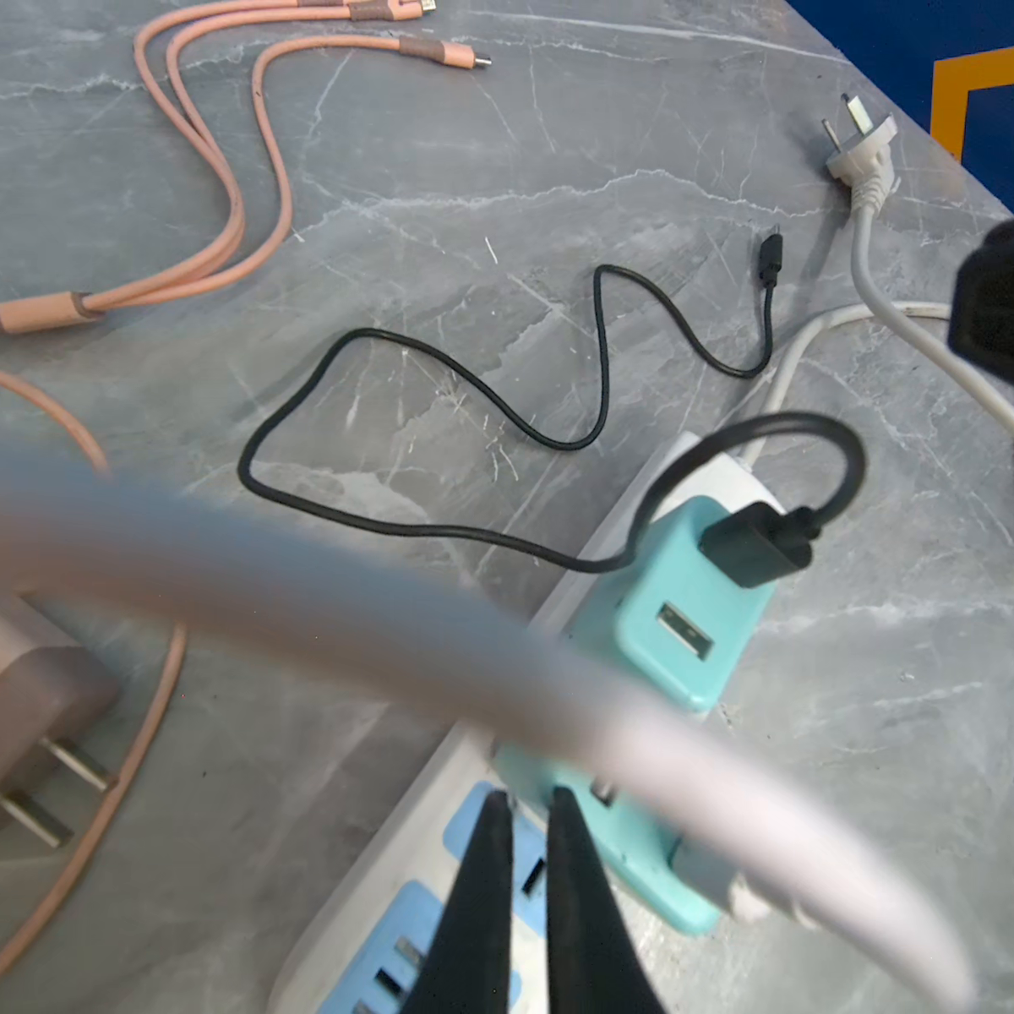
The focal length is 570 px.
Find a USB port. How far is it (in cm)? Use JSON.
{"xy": [673, 621], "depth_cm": 11.4}
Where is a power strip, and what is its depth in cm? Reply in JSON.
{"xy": [351, 966], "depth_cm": 12.1}
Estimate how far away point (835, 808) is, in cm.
18.9
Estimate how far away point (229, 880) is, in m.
0.142
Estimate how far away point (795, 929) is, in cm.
17.3
